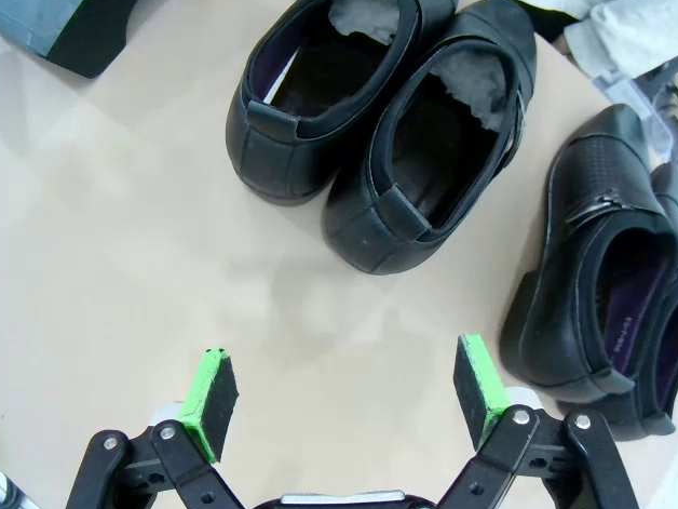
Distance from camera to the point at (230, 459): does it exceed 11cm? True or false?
True.

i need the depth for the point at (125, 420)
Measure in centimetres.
22.1cm.

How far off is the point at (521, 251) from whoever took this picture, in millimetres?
273mm.

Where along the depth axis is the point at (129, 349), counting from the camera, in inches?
8.9in.

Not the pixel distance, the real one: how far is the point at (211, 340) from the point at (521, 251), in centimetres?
22.9cm.

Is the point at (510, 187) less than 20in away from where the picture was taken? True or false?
True.

